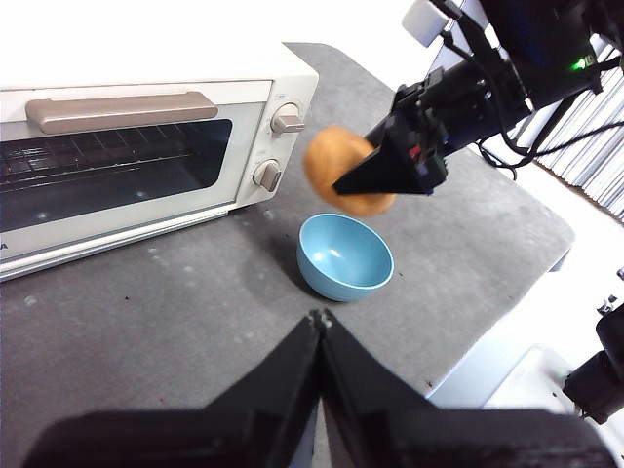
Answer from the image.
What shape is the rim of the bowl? Round
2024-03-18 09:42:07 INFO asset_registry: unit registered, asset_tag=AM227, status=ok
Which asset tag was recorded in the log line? The recorded asset tag was AM227.
In this image, is the point near (336, 168) over 30 inches away from the camera? Return JSON. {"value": false}
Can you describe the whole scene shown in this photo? A black robot arm holds a blurry orange object above a blue bowl on a dark gray tabletop. A white toaster oven with two knobs and a long handle sits at the upper left. Part of another black gripper is visible at the bottom, close to the camera.
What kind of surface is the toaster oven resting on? A dark gray tabletop
